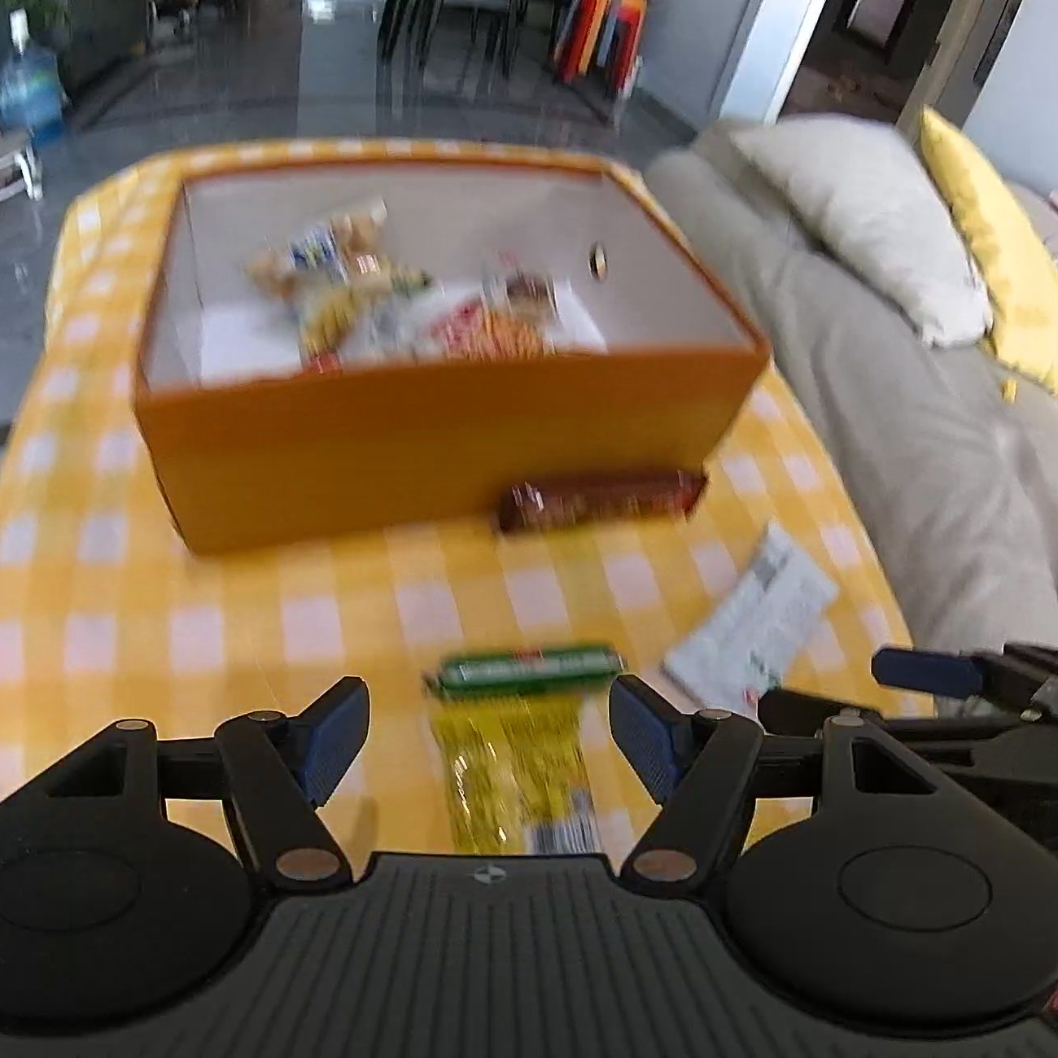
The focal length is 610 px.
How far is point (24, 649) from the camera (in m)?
0.233
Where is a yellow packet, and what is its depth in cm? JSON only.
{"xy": [515, 770], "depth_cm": 24.4}
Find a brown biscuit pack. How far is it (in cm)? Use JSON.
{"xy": [601, 499], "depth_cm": 31.3}
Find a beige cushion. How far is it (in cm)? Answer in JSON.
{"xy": [869, 220], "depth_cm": 57.8}
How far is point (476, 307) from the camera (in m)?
0.367
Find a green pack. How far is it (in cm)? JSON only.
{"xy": [531, 670], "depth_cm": 26.2}
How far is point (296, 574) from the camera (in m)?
0.288
